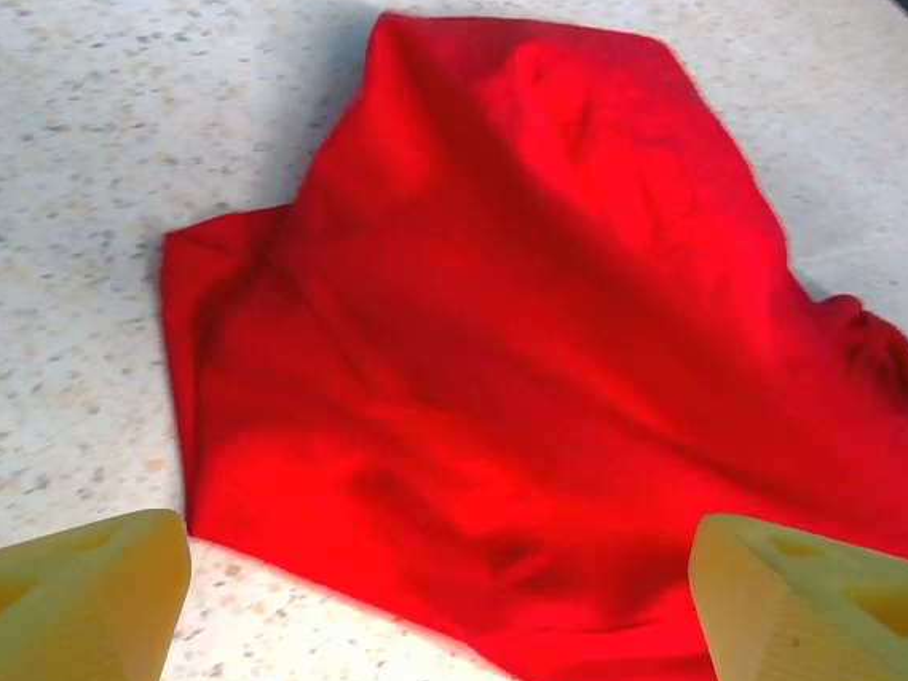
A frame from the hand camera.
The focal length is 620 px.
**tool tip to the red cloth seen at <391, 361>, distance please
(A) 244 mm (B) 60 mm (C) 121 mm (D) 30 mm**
C

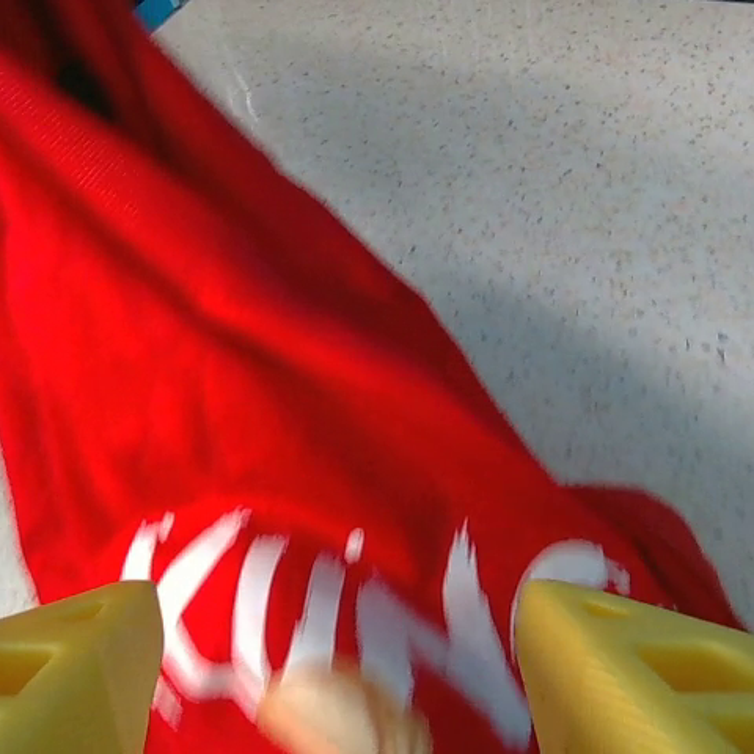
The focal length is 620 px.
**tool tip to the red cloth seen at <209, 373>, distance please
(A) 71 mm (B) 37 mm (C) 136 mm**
A

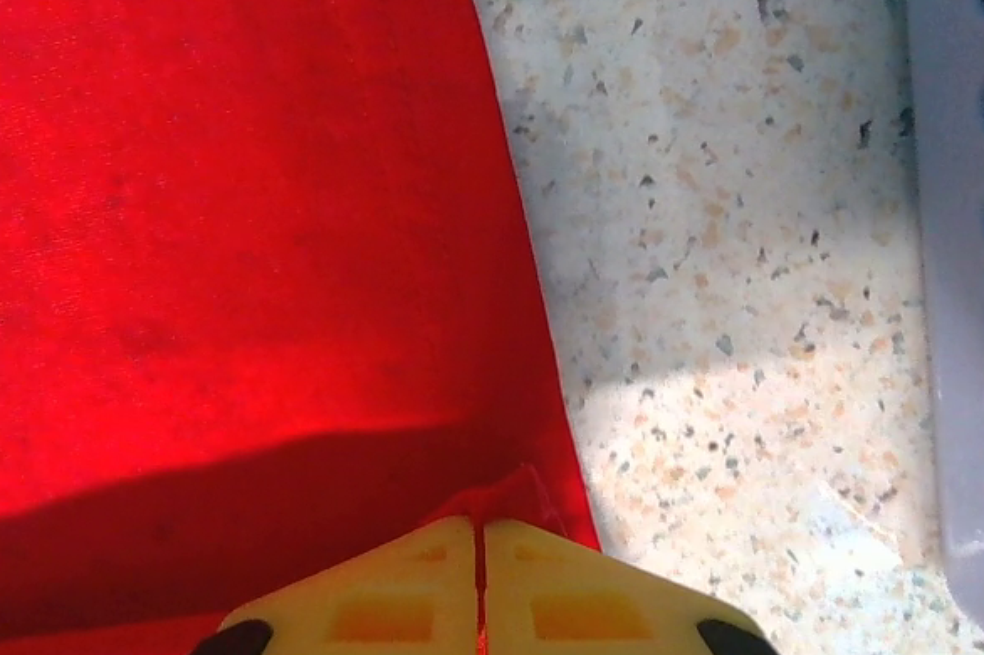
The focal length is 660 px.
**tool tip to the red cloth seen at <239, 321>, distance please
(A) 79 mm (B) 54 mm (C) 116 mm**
B

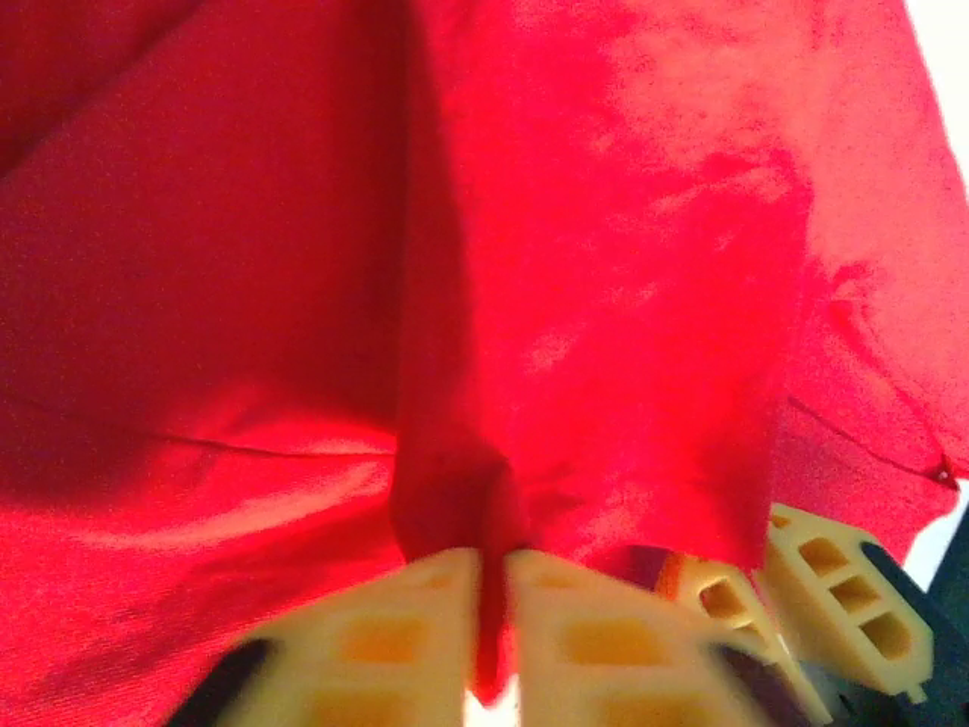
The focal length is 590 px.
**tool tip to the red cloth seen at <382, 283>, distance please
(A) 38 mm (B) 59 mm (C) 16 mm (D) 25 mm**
B

